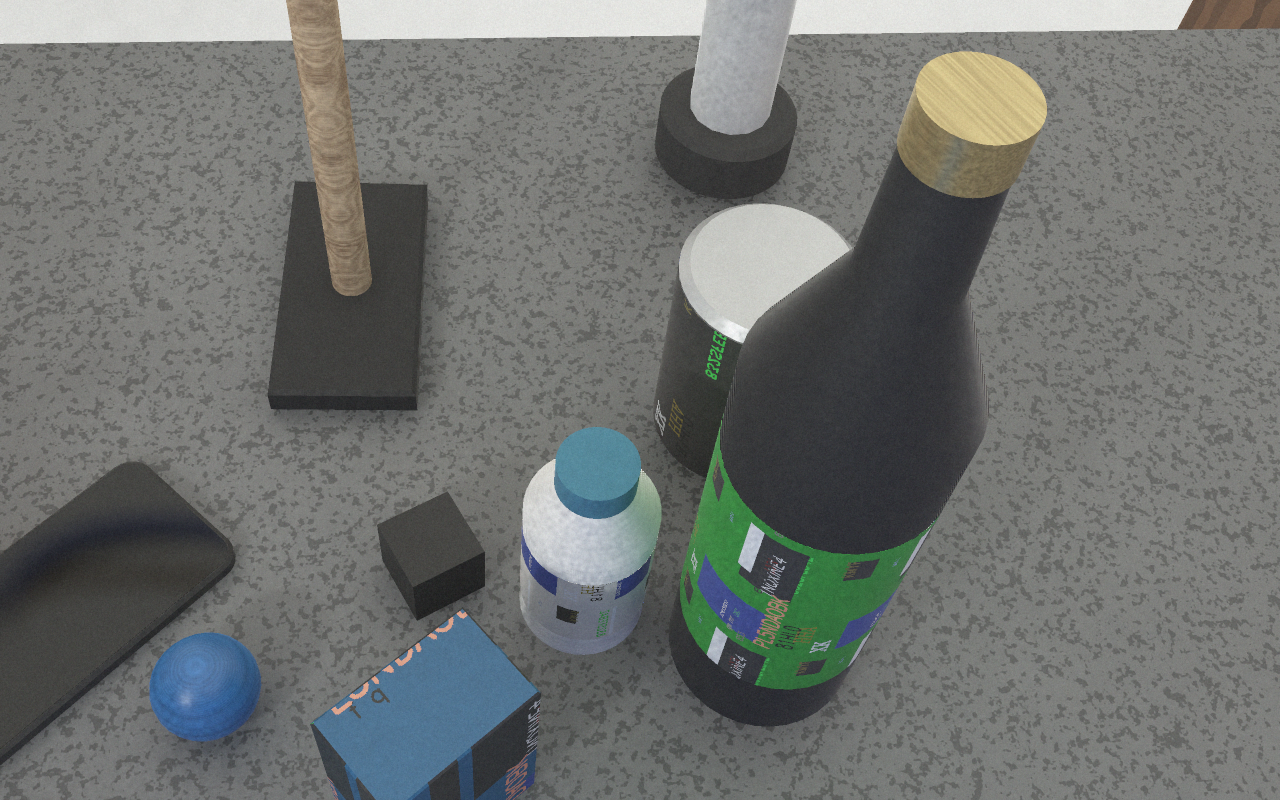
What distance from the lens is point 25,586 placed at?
0.521m

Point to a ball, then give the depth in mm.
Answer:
(205,687), 475 mm

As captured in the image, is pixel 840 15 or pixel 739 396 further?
pixel 840 15

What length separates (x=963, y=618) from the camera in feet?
1.837

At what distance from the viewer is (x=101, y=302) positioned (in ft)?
2.001

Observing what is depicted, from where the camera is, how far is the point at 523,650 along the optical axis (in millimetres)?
534

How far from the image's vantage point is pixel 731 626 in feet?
1.530

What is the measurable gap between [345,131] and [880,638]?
30.1 centimetres

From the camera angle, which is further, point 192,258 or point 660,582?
point 192,258

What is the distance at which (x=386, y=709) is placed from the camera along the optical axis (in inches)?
16.46

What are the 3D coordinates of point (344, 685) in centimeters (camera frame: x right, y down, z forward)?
(-11.6, 11.2, 51.9)

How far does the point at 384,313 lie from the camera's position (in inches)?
23.72

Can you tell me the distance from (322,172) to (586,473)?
183 mm

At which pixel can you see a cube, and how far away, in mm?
(432, 555), 519 mm

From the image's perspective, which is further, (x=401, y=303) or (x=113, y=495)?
(x=401, y=303)

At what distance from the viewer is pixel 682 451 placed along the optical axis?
0.576 meters

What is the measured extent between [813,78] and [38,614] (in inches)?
18.85

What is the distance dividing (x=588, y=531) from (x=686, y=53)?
0.368 metres

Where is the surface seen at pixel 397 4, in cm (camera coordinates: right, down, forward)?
(-34.3, -56.0, 186.8)
